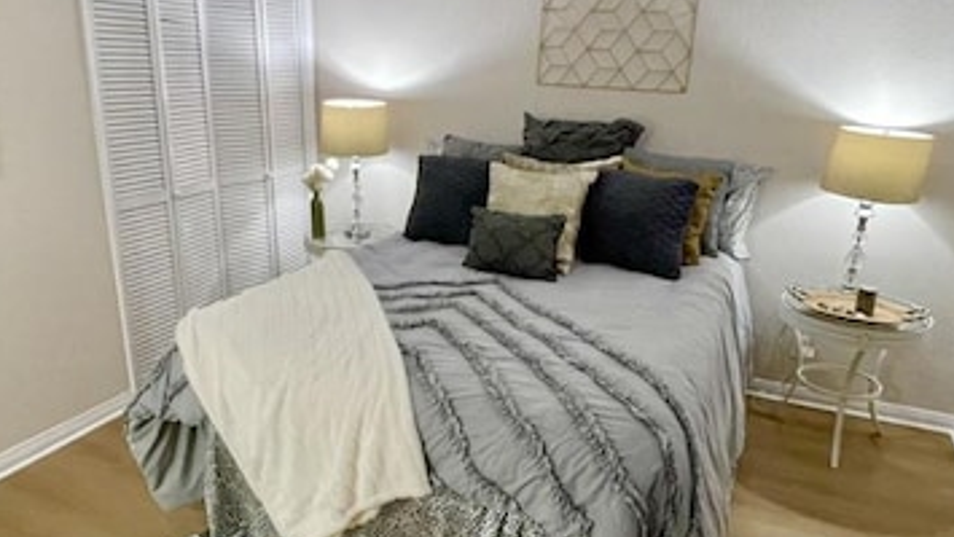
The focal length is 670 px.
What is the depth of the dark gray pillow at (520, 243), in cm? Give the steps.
Endpoints: (467, 239), (557, 249)
Actual size ≈ 34.5 cm
Apparent size = sqrt((557 - 467)^2 + (249 - 239)^2) = 91 px
Depth = focal length * actual size / apparent size = 670 * 34.5 / 91 = 254.0 cm
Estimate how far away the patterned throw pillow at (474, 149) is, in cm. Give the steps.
Endpoints: (440, 140), (517, 152)
Actual size ≈ 38.1 cm
Apparent size = sqrt((517 - 440)^2 + (152 - 140)^2) = 78 px
Depth = focal length * actual size / apparent size = 670 * 38.1 / 78 = 327.3 cm
